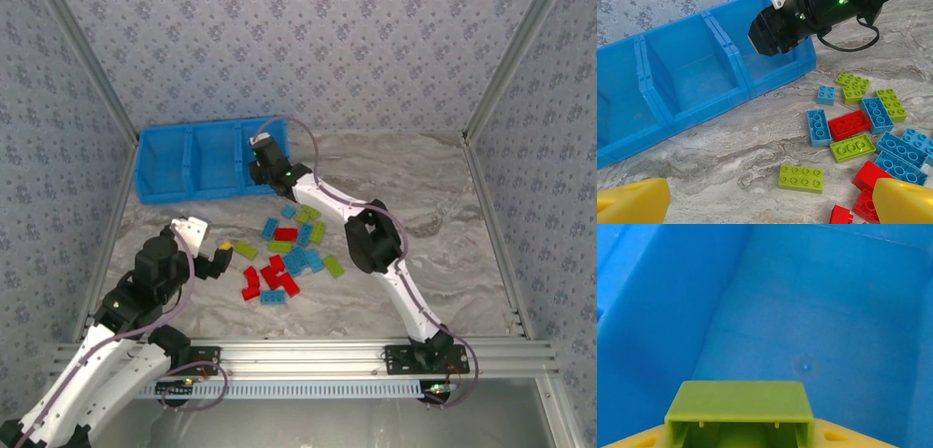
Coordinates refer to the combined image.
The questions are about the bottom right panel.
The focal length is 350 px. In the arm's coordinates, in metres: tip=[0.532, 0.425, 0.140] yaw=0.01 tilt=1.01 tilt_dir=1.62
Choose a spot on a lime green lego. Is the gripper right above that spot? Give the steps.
Lime green lego: at (741, 408)
Where the gripper would land: (739, 440)
Gap right in the picture ≈ 0.002 m
Gap up in the picture ≈ 0.003 m
Picture right, in the arm's axes = (cos(yaw), sin(yaw)) = (cos(0.01), sin(0.01)) = (1.000, 0.010)
Picture up, in the arm's axes = (-sin(yaw), cos(yaw)) = (-0.010, 1.000)
Move = gap right × picture right + gap up × picture up = 0.002 × (1.000, 0.010) + 0.003 × (-0.010, 1.000) = (0.002, 0.003) m
New position = tip + move = (0.532, 0.425) + (0.002, 0.003) = (0.534, 0.428) m
Distance to move = √(0.002² + 0.003²) = 0.004 m
Lined up (within 0.02 m)? 0.004 < 0.02, so yes
